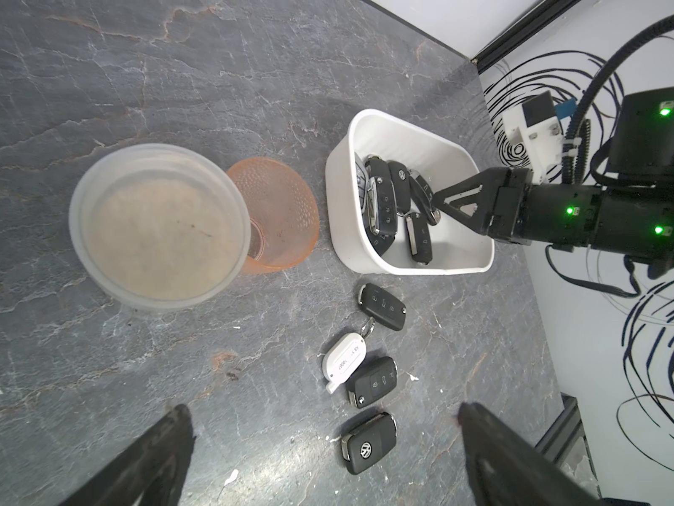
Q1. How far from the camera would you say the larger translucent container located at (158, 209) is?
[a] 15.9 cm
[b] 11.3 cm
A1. [b] 11.3 cm

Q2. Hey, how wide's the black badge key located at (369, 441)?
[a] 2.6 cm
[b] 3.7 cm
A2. [b] 3.7 cm

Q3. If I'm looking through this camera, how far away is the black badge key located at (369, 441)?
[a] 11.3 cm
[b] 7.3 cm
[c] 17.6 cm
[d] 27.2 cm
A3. [d] 27.2 cm

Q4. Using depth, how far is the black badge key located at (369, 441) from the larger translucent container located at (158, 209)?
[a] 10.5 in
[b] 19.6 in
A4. [a] 10.5 in

